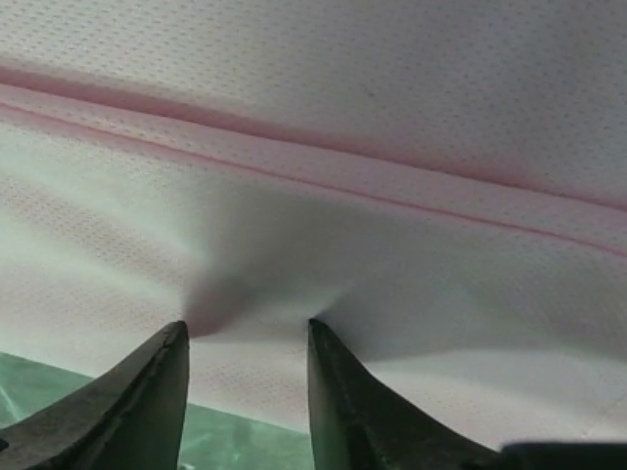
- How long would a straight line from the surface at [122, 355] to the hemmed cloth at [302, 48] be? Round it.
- around 11 centimeters
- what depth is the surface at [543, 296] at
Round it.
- around 12 centimeters
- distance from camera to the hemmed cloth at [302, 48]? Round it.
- around 9 centimeters
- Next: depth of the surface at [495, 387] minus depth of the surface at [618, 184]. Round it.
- around 5 centimeters
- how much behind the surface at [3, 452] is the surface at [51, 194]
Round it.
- around 5 centimeters
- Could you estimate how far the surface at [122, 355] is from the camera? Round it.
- around 17 centimeters
